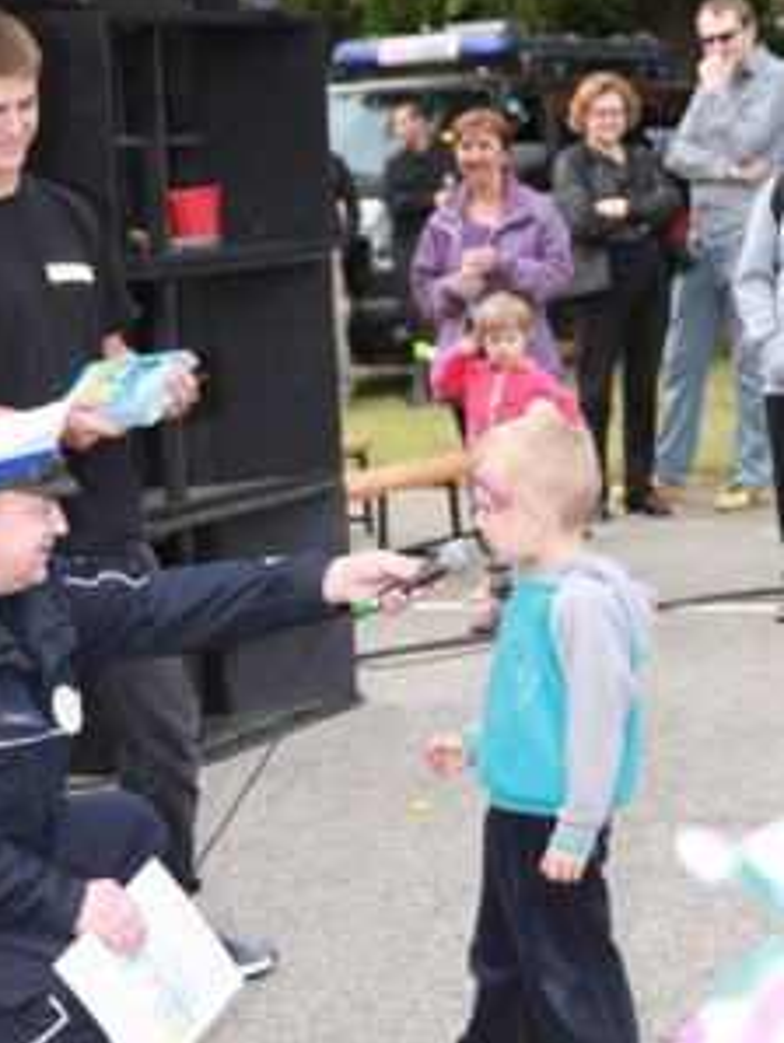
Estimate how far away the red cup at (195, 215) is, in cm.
832.0
